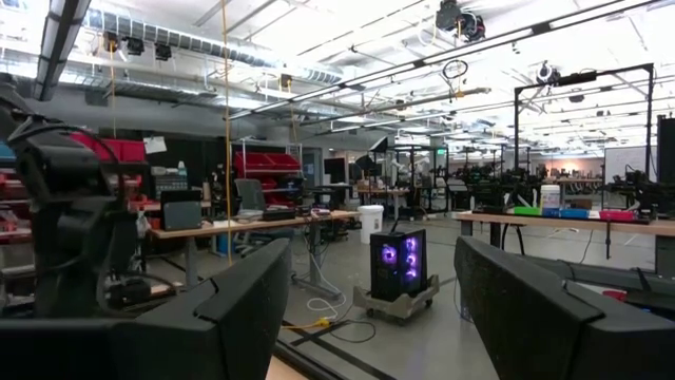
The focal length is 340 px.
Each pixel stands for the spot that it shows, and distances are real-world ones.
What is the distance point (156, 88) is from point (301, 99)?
172.1 centimetres

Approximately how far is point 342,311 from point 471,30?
9.075 feet

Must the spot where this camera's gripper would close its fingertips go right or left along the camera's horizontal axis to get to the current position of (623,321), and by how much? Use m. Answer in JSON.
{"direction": "right", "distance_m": 0.037}

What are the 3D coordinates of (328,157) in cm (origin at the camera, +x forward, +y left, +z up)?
(466.0, 13.1, 45.7)

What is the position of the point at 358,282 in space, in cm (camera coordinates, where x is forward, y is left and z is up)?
(289.5, -16.9, -76.9)

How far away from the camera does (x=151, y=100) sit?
4.162 meters

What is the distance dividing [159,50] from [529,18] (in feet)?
11.847

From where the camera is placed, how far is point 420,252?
2.389 metres

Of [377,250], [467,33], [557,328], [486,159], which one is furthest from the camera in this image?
[486,159]

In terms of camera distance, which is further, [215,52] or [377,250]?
[215,52]

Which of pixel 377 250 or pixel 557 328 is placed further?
pixel 377 250

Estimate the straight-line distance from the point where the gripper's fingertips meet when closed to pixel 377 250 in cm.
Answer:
229.7

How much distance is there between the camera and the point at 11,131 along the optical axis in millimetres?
429

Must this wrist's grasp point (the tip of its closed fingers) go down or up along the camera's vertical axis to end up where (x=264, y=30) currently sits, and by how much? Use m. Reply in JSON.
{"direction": "up", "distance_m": 1.650}

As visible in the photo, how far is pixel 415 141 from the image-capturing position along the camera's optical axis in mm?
4745

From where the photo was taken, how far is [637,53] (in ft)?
11.621

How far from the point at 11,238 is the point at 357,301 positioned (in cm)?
187.6

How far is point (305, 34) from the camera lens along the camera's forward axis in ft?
11.557

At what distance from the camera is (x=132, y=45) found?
3.266 meters

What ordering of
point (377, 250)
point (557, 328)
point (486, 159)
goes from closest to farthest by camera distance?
point (557, 328), point (377, 250), point (486, 159)

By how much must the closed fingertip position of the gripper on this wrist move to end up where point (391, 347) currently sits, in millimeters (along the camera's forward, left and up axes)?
(1749, -282, -835)

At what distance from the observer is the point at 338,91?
4.596 meters

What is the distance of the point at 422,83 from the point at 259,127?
2256 millimetres

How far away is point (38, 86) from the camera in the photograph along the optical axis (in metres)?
3.461

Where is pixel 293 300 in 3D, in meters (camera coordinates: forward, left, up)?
(2.579, 0.336, -0.822)

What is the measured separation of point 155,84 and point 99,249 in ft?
13.221
